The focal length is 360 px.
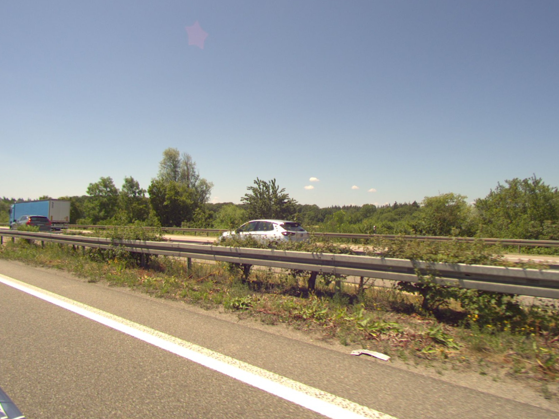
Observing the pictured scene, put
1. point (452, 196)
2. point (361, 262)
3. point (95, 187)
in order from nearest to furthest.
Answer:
point (361, 262)
point (452, 196)
point (95, 187)

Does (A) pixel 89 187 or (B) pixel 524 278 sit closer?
(B) pixel 524 278

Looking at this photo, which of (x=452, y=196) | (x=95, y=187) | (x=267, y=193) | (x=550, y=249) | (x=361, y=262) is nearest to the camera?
(x=361, y=262)

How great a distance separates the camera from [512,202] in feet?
81.2

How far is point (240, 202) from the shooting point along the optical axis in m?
44.2

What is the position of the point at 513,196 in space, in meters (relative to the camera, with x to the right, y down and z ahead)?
(16.09, -0.90, 24.96)

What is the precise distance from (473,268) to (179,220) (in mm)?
44890

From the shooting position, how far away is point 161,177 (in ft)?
170

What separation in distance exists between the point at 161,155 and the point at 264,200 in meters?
19.5

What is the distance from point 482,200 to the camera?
1029 inches

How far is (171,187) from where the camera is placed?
153 ft

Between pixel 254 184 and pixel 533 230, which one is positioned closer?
pixel 533 230

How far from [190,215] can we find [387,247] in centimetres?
4316

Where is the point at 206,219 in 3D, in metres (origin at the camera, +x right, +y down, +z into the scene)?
(-9.18, 1.24, 44.65)

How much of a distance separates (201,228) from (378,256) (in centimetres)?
3989

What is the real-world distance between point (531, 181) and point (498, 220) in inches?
120

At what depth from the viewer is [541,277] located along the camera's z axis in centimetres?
399

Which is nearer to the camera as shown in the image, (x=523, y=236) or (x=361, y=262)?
(x=361, y=262)

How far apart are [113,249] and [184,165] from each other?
43.9 m

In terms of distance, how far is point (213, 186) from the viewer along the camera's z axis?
5463cm

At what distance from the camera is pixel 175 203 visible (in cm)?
4718

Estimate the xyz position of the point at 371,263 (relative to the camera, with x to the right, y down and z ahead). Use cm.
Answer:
(132, 75, 519)

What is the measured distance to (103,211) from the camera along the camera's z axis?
6373cm
